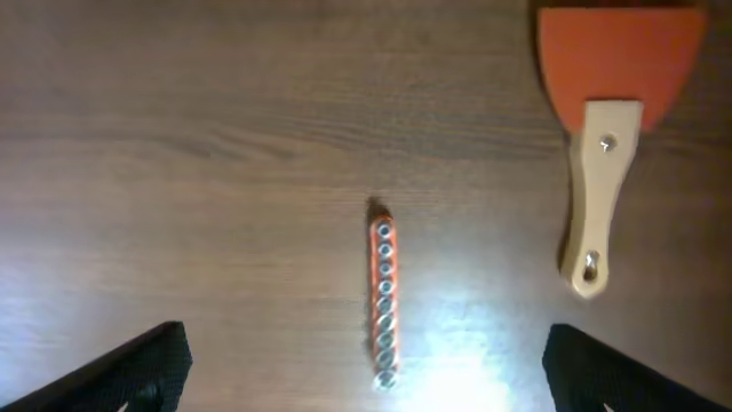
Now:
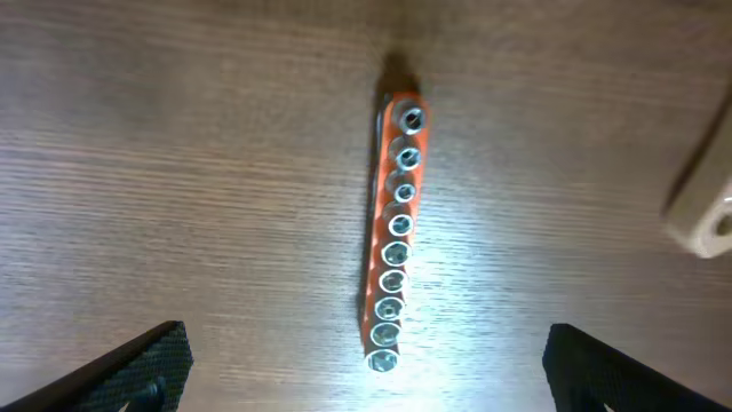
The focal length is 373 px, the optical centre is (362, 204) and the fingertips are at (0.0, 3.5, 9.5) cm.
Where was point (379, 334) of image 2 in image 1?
[382, 360]
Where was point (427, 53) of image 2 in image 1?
[391, 194]
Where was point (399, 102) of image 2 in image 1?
[378, 220]
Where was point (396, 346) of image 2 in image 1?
[395, 368]
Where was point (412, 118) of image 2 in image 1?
[383, 230]
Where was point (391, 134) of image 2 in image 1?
[376, 238]
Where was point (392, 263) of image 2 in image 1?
[385, 311]
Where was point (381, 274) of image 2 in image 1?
[378, 318]
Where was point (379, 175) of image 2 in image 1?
[372, 260]
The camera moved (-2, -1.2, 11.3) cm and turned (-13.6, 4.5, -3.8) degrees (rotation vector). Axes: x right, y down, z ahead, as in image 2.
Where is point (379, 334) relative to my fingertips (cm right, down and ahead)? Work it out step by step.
Same point in image 1: (382, 360)
Lens distortion: small
Corrected for the turn = (382, 360) rotated by (13.6, -4.5, 3.8) degrees = (345, 264)
Shift in y = 264 - 334 = -70 px
Pixels from centre = 264 - 204 = 60 px
Depth = (focal length * move down - pixels from centre * move ahead) / shift = (373 * (-1.2) - 60 * 11.3) / (-70) = (-447.6 - 678) / (-70) = -1125.6 / (-70) = 16.1 cm
Right of the camera = (x - centre x) * depth / focal length = (379 - 362) * 16.1 / 373 = 0.7 cm
Down from the camera = (y - centre y) * depth / focal length = (334 - 204) * 16.1 / 373 = 5.6 cm
From the fingertips = (right, down, depth) - fingertips = (0.7, 5.6, 16.1) - (0.0, 3.5, 9.5) = (0.7, 2.1, 6.6) cm
If I closed now, would that point be between the fingertips? no
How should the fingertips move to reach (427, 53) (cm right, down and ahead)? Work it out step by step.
Same point in image 1: (391, 194)
Lens distortion: small
Corrected for the turn = (391, 194) rotated by (13.6, -4.5, 3.8) degrees = (366, 104)
Shift in x = 366 - 427 = -61 px
Pixels from centre = 366 - 362 = 4 px
Depth = (focal length * move right - pixels from centre * move ahead) / shift = (373 * (-2) - 4 * 11.3) / (-61) = (-746 - 45.2) / (-61) = -791.2 / (-61) = 13.0 cm
Right of the camera = (x - centre x) * depth / focal length = (427 - 362) * 13.0 / 373 = 2.3 cm
Down from the camera = (y - centre y) * depth / focal length = (53 - 204) * 13.0 / 373 = -5.3 cm
From the fingertips = (right, down, depth) - fingertips = (2.3, -5.3, 13.0) - (0.0, 3.5, 9.5) = (2.3, -8.8, 3.5) cm
If I closed now, would that point be between the fingertips? no
